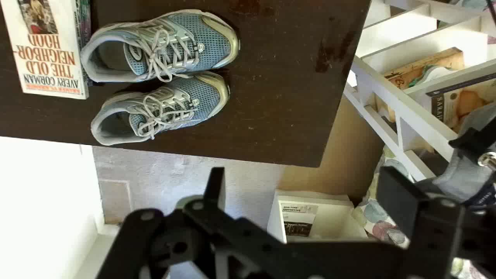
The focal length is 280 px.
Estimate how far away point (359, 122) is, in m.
1.50
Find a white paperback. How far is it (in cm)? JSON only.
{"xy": [42, 24], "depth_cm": 46.3}
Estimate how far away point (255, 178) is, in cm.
169.1
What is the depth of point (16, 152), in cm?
103.1
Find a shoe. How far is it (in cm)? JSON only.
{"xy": [174, 45], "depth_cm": 45.7}
